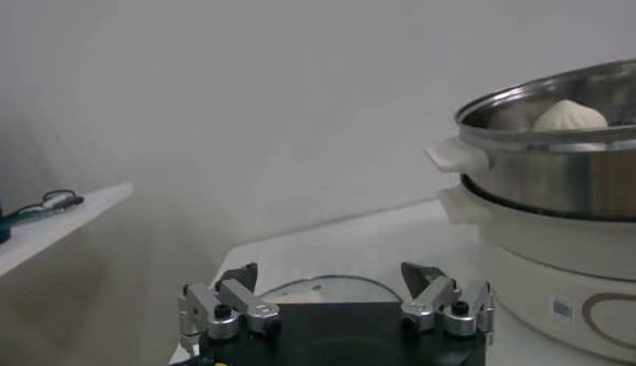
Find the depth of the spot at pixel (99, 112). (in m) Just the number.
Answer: 0.723
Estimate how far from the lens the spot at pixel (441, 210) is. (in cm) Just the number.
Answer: 68.5
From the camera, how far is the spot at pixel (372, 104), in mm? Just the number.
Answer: 698
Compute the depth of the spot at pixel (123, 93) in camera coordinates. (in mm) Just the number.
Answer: 710
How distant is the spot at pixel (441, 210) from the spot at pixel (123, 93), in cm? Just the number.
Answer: 66.7
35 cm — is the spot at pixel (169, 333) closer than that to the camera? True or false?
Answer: false
